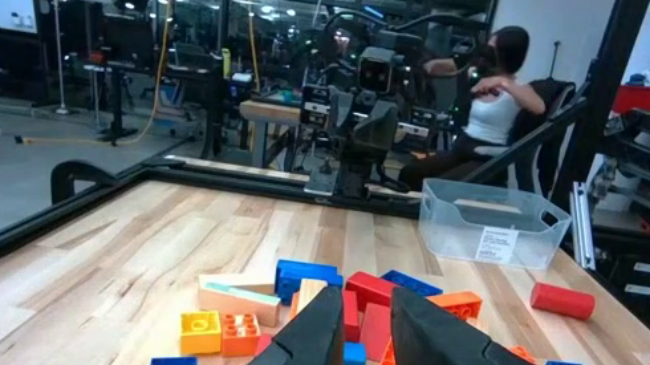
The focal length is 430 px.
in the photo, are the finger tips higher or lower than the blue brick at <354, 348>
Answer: higher
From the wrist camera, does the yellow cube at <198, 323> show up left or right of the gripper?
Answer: left
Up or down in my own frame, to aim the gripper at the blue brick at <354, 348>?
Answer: down
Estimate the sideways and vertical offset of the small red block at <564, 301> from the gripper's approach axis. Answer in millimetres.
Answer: right by 221 millimetres and down by 149 millimetres
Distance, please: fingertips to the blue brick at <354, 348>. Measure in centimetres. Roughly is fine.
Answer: 22 centimetres
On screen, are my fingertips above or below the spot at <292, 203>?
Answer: below
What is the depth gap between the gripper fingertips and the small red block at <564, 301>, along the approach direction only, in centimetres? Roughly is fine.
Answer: 27 centimetres
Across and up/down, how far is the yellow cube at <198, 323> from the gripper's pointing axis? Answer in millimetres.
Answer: left by 105 millimetres and down by 117 millimetres
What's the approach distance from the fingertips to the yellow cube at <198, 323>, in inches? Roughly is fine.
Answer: 7 inches
